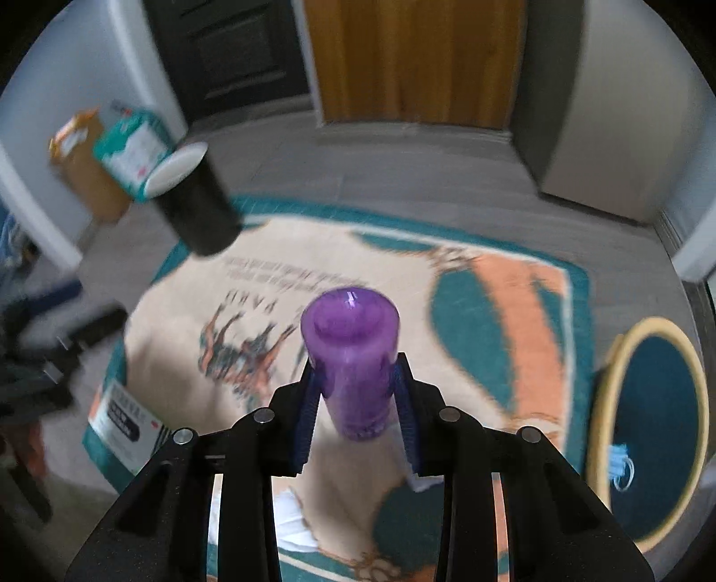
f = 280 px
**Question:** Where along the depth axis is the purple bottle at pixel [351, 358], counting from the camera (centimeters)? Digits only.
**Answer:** 9.0

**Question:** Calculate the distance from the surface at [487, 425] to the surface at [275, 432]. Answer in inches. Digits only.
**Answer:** 6.9

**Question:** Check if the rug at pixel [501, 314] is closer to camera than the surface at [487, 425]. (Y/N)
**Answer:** N

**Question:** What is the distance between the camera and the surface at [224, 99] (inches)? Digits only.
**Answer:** 42.3

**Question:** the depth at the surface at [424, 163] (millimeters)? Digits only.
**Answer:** 724

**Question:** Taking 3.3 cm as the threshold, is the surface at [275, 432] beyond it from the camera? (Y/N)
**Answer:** Y

